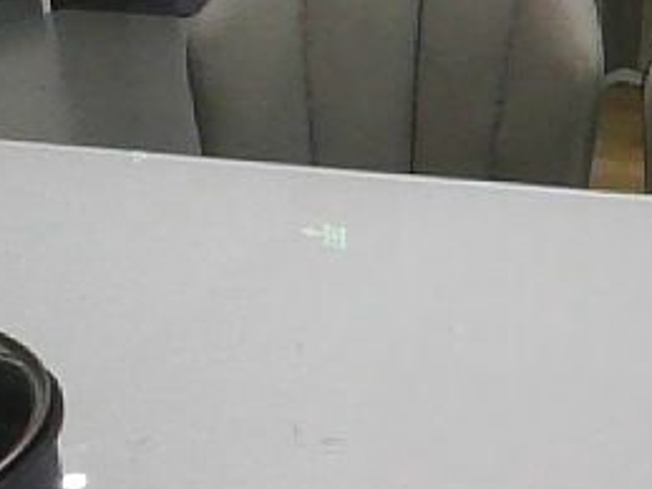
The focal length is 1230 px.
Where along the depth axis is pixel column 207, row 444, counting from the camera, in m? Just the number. 0.625
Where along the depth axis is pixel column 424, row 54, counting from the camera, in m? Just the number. 1.447
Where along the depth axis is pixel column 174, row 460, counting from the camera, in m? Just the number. 0.615
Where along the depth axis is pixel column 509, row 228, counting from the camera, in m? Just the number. 0.876
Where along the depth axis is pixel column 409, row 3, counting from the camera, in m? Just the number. 1.447
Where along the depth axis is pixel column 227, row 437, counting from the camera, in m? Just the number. 0.632
